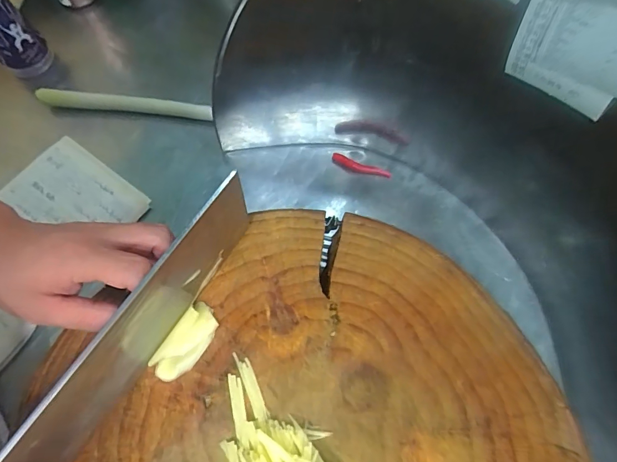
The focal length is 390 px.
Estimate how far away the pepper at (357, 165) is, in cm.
50.8
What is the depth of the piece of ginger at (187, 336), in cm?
30.1
